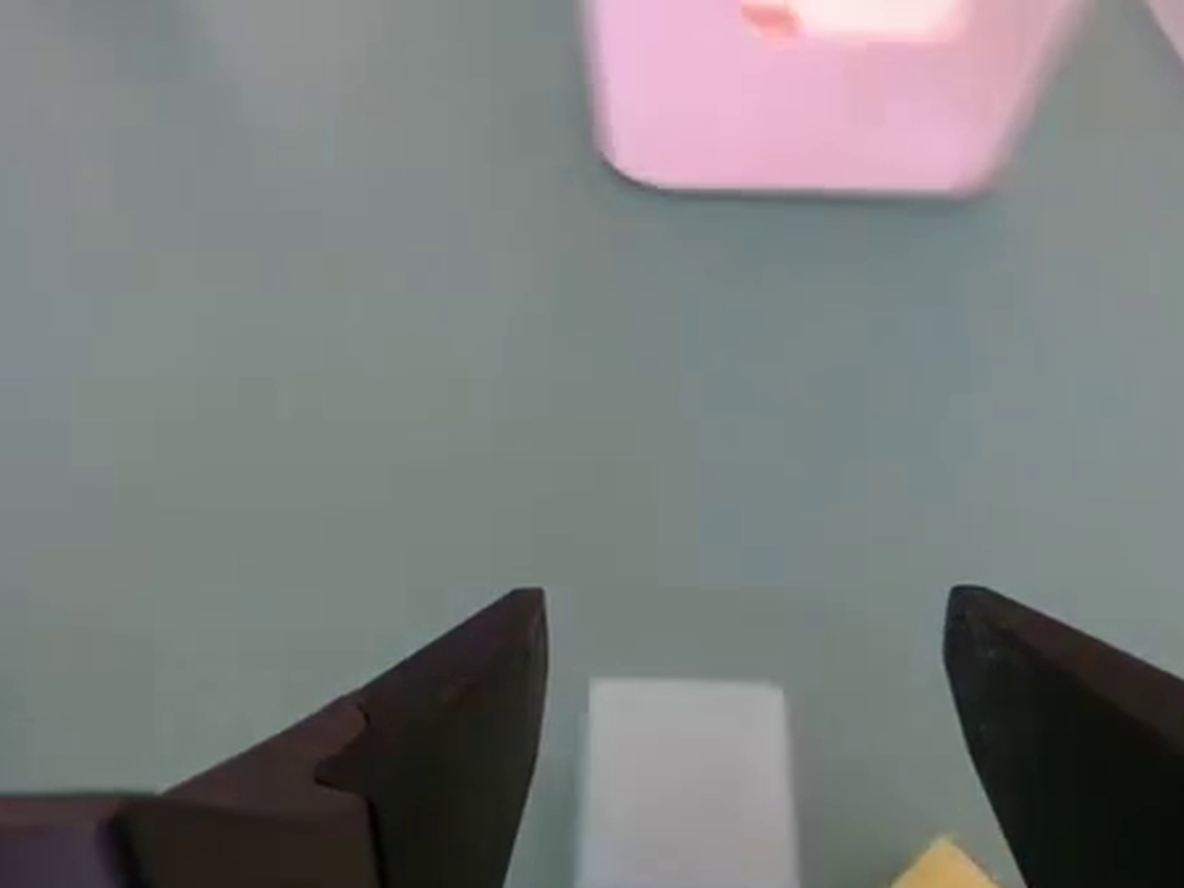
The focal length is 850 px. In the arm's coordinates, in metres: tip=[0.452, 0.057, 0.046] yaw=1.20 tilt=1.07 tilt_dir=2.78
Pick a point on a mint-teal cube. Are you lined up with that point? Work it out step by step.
Mint-teal cube: pixel (684, 800)
Going straight down, the gripper lands at: (730, 717)
Error right in the picture ≈ -0.007 m
Error up in the picture ≈ -0.012 m
Picture right, in the arm's axes = (cos(yaw), sin(yaw)) = (cos(1.20), sin(1.20)) = (0.362, 0.932)
Picture up, in the arm's axes = (-sin(yaw), cos(yaw)) = (-0.932, 0.362)
Move = error right · picture right + error up · picture up = -0.007 · (0.362, 0.932) + (-0.012) · (-0.932, 0.362) = (0.009, -0.011) m
New position = tip + move = (0.452, 0.057) + (0.009, -0.011) = (0.461, 0.046) m
Distance to move = √(0.009² + (-0.011)²) = 0.014 m
Lined up (within 0.02 m)? 0.014 < 0.02, so yes
